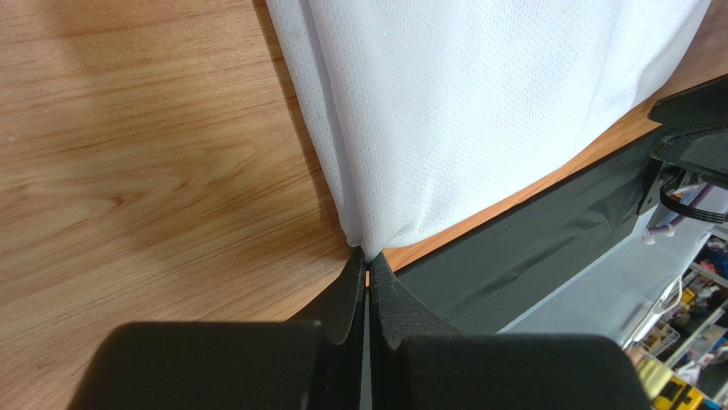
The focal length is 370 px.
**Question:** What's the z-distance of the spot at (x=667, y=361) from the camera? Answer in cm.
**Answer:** 345.0

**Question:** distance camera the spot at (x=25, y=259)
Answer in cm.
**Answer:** 8.7

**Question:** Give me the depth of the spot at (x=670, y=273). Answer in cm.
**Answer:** 59.4

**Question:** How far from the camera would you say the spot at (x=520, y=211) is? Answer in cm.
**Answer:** 20.7

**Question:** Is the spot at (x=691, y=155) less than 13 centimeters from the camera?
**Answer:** Nope

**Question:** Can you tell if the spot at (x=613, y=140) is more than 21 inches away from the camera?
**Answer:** Nope

